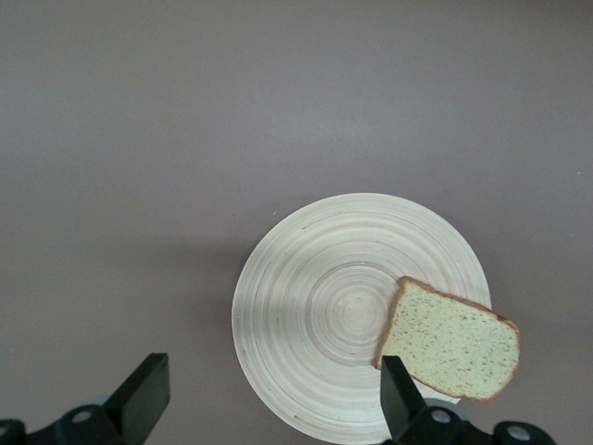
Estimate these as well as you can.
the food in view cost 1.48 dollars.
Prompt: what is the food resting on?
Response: on the round plate

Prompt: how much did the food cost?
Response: the food cost 1.48 dollars.

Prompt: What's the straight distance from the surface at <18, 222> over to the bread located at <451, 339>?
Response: Best guess: 53.5 cm.

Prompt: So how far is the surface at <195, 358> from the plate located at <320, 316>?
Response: Roughly 16.9 cm.

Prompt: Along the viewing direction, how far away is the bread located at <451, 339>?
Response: It's roughly 40.2 cm from the lens.

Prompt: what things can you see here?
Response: there's a slice of bread, a round ridged plate, a grey-brown surface and two black gripper fingers.

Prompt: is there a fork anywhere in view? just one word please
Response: no

